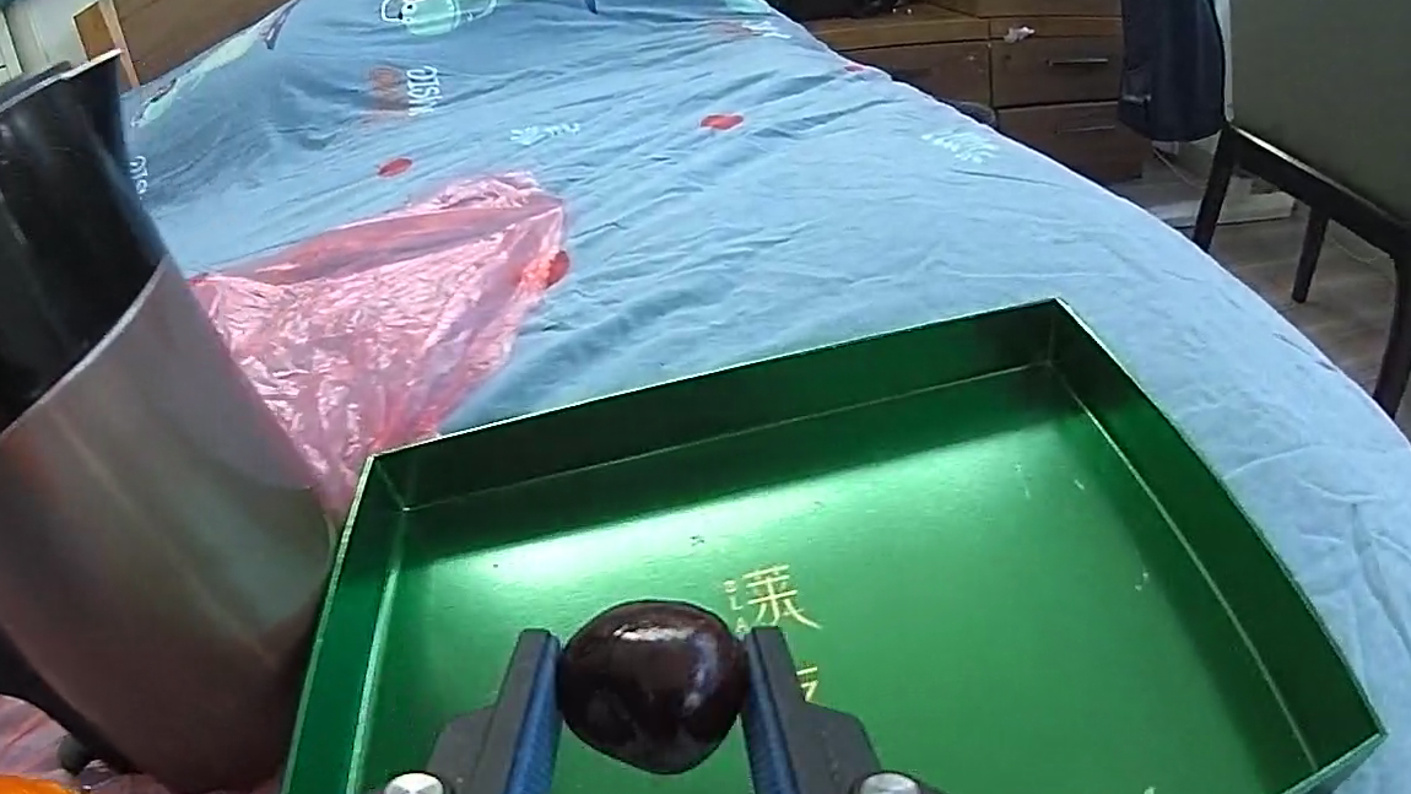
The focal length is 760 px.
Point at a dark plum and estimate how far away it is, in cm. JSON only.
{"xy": [653, 702], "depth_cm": 10.3}
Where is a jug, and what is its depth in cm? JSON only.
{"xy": [46, 466], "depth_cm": 15.2}
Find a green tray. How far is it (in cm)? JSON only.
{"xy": [978, 562], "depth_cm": 23.2}
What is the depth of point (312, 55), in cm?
99.4
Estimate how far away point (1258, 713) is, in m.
0.160
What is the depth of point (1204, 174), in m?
1.399
